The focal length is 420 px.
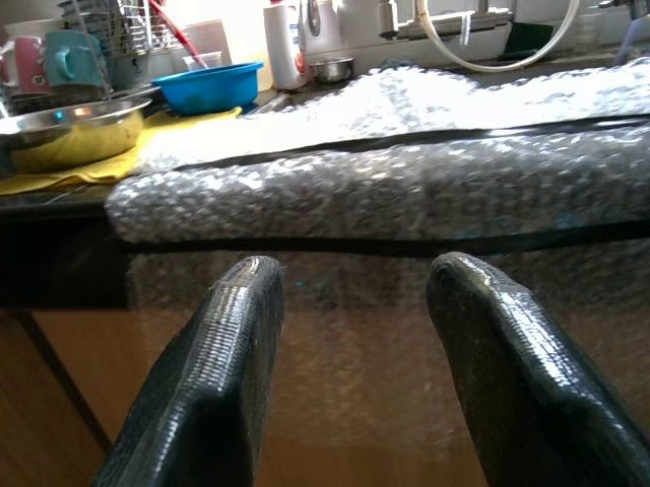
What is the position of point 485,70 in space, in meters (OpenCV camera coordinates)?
(0.244, -0.263, 0.634)

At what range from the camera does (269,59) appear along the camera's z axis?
0.700 metres

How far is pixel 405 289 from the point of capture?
0.831ft

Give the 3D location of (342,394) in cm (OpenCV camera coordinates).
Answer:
(1.0, 10.7, 28.6)

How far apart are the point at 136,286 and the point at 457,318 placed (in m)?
0.285

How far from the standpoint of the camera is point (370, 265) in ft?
0.837

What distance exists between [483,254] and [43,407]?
1.600 feet

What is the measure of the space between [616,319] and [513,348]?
24.2 cm

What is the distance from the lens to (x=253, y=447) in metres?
0.068

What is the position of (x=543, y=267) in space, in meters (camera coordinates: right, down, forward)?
(0.126, 0.016, 0.239)

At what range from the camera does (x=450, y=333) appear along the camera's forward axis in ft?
0.300

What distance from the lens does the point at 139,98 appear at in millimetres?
468

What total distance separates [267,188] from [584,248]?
0.188 metres

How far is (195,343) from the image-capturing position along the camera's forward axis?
0.063 metres

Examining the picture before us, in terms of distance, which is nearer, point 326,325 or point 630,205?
point 630,205

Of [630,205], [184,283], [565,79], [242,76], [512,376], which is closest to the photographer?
[512,376]

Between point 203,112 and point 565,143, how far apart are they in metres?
0.493

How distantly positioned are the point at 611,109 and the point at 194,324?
0.253 m

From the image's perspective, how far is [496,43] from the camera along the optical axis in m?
0.667

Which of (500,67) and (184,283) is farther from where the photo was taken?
(500,67)

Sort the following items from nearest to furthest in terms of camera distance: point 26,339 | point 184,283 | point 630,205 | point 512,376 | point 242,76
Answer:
point 512,376, point 630,205, point 184,283, point 26,339, point 242,76

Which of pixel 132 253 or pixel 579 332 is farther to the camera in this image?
pixel 132 253

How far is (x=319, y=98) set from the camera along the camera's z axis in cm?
31.1
